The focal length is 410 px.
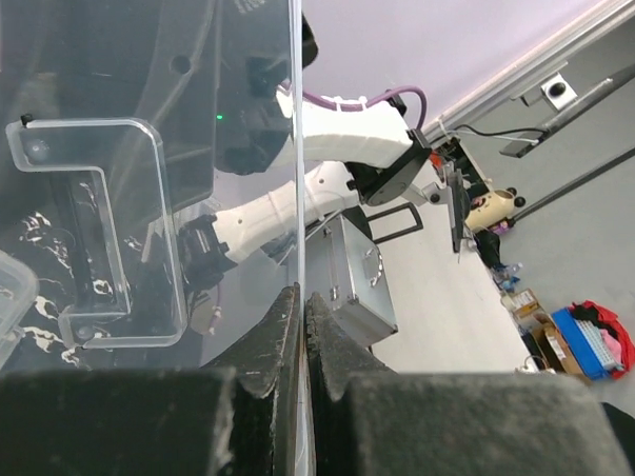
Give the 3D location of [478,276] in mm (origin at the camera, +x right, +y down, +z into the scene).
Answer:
(931, 222, 2401)

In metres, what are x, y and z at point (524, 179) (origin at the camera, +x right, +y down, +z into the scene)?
(1.515, -0.427, 3.044)

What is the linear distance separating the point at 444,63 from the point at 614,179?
251.1cm

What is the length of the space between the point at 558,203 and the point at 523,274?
22.10 inches

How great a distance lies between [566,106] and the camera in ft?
2.423

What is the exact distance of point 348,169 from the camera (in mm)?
541

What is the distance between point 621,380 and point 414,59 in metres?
2.199

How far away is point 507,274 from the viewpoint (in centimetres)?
258.5

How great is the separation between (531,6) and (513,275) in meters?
2.172

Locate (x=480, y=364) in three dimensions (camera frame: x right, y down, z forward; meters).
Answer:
(0.839, 0.653, 2.124)

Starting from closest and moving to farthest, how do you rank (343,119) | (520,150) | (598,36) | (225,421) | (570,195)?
(225,421), (343,119), (520,150), (598,36), (570,195)

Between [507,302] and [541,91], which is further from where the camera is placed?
[507,302]

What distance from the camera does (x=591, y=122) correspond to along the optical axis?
9.683 feet

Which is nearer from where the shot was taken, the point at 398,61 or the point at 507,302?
the point at 398,61

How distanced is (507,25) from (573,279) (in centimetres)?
222.2

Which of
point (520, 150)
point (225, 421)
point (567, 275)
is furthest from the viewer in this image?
point (567, 275)

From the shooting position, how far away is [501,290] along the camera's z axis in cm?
245.4

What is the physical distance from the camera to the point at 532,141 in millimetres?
645

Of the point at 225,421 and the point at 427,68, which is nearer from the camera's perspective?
the point at 225,421

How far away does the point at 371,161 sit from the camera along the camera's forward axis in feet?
1.584

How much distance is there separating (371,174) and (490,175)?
3.034m

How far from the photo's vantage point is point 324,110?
1.329ft

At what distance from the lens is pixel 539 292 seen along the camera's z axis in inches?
100.86
